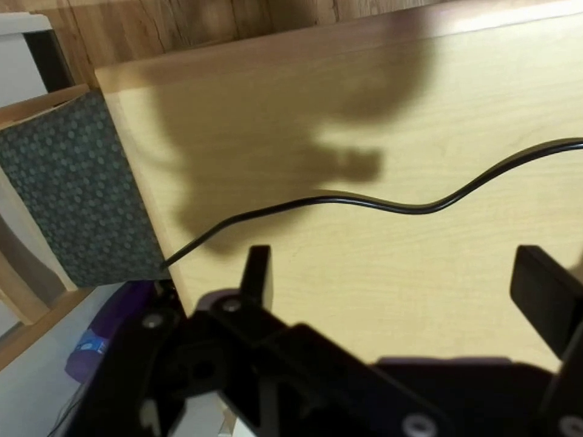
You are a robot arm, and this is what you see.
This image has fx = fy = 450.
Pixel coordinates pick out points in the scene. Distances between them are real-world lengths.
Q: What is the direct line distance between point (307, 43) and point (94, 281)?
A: Roughly 83.6 centimeters in a straight line.
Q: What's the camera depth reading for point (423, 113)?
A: Approximately 41.4 centimeters.
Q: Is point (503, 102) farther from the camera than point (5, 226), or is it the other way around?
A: Point (5, 226) sits farther back.
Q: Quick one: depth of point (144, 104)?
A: Approximately 47.4 centimeters.
